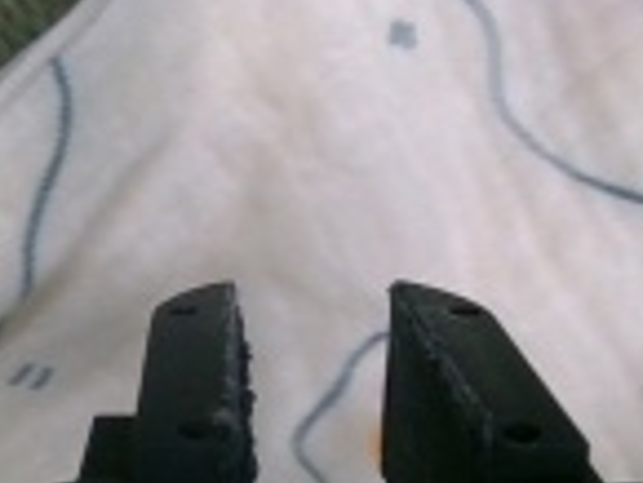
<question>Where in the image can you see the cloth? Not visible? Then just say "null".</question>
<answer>(x=401, y=86)</answer>
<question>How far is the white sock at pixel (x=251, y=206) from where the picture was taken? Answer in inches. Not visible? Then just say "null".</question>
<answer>null</answer>
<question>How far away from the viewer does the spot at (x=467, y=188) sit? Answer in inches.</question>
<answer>5.4 inches</answer>
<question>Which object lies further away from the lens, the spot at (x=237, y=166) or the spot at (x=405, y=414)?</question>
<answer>the spot at (x=237, y=166)</answer>
